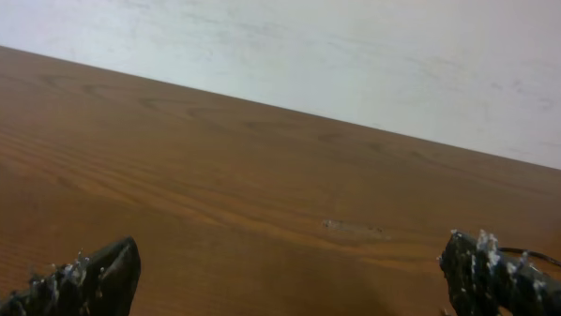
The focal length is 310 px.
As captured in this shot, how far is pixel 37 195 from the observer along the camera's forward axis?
1.055 feet

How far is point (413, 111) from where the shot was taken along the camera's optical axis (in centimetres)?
58.0

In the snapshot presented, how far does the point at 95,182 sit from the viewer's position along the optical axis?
35.3cm

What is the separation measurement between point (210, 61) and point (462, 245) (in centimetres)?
59.4

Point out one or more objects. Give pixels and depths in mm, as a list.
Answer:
- pale wall (364, 43): 535 mm

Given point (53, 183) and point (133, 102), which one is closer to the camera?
point (53, 183)

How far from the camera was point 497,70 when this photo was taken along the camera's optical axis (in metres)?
0.519

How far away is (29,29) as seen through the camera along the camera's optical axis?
64.2 cm

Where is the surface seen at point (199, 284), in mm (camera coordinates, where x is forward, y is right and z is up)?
(266, -70, -110)

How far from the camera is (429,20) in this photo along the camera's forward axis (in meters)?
0.500

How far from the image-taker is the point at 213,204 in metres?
0.352

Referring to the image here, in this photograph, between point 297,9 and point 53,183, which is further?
point 297,9

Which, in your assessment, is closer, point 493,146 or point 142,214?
point 142,214

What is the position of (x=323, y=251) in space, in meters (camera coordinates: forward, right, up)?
(0.318, 0.045, -0.098)

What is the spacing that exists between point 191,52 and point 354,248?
0.482 meters

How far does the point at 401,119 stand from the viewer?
0.591 meters

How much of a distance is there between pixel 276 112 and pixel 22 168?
389 mm

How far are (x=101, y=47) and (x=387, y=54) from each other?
1.879 ft
